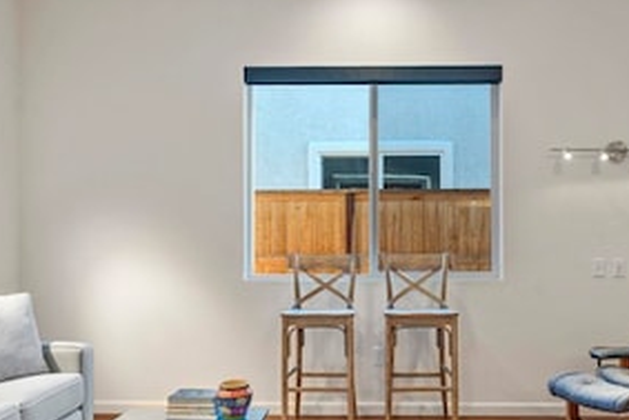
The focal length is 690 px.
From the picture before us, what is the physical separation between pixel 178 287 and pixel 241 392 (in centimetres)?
196

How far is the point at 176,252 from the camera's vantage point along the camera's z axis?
15.3 feet

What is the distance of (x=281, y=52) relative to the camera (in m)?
4.62

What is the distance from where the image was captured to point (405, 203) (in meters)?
4.65

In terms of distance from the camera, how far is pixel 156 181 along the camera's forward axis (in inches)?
185

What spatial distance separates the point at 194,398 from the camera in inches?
113

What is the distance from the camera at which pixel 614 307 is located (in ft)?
14.1

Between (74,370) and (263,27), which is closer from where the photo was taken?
(74,370)

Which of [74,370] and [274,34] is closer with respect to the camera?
[74,370]

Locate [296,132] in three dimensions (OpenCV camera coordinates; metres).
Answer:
(-0.11, -0.52, 4.75)

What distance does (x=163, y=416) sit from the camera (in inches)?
117

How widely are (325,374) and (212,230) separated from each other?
1217 mm

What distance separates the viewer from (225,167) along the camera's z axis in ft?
15.2

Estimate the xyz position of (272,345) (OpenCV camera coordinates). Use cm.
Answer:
(-27, 90, 457)

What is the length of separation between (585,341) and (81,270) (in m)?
3.36

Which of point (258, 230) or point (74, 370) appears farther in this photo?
point (258, 230)

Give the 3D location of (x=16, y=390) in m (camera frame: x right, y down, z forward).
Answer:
(-1.32, 0.81, 3.20)

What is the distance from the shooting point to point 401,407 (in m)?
4.43

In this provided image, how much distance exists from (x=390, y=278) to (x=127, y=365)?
1.84 metres

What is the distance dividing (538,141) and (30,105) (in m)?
3.37

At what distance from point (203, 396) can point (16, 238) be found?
2.47 meters
